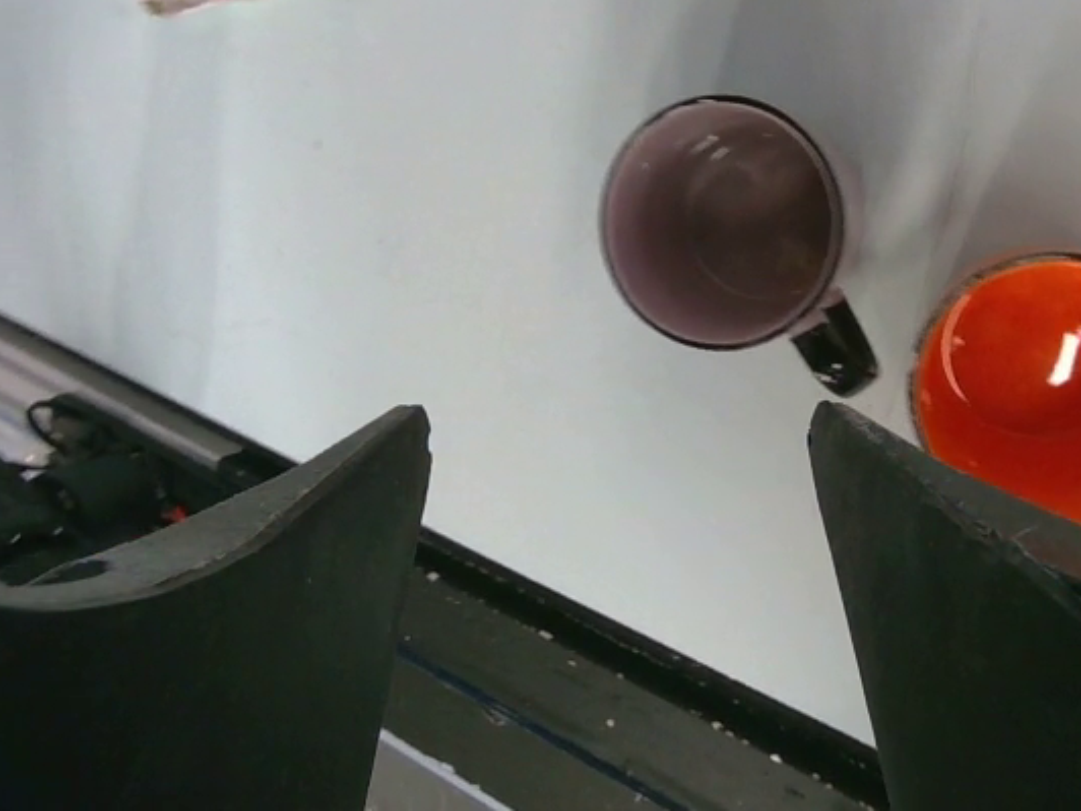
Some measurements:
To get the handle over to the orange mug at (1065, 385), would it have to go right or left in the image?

right

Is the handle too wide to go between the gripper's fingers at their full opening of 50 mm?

no

